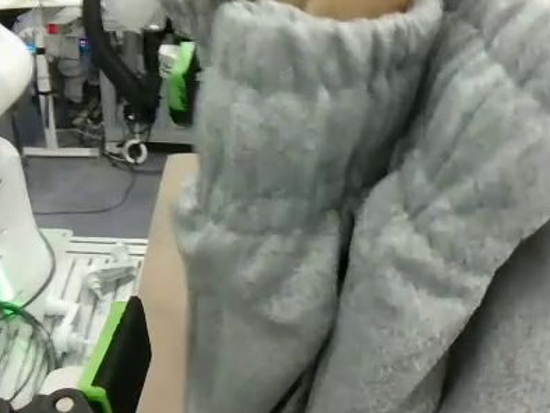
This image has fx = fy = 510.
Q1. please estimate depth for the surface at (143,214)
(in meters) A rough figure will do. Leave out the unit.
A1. 2.22

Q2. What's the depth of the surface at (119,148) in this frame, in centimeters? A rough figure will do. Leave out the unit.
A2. 255

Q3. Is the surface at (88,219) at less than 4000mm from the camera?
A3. yep

